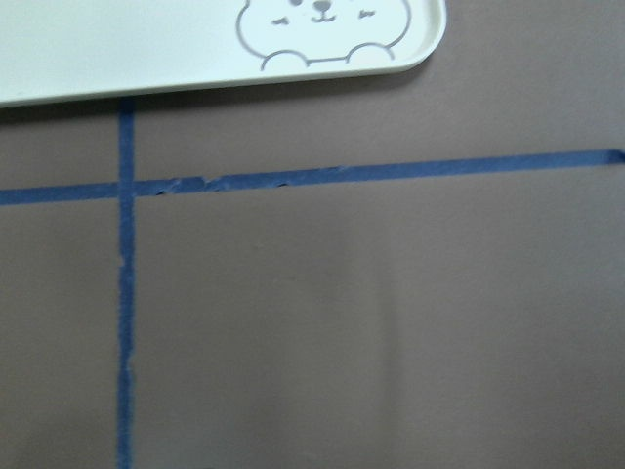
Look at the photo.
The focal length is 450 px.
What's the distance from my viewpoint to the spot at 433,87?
0.292 m
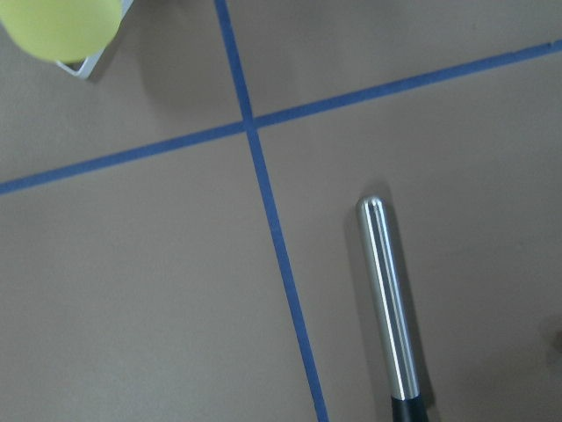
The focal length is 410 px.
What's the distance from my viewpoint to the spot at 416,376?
0.353 m
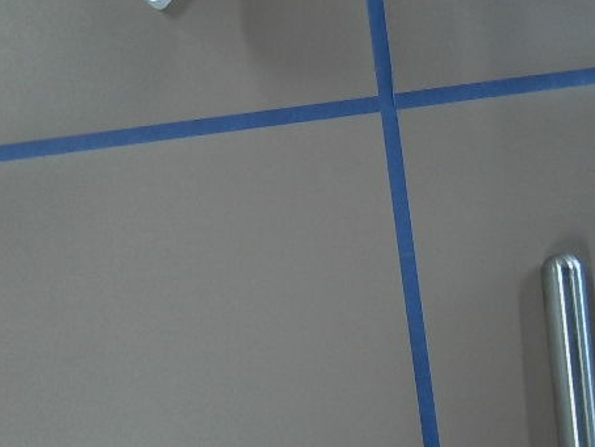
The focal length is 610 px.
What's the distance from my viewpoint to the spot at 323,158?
0.374 m
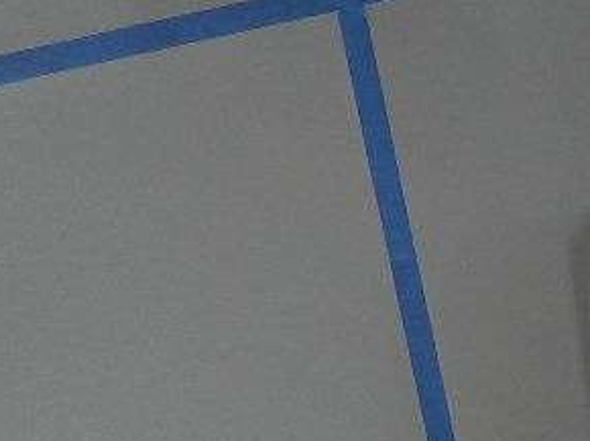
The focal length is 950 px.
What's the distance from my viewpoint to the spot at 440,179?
0.336 m
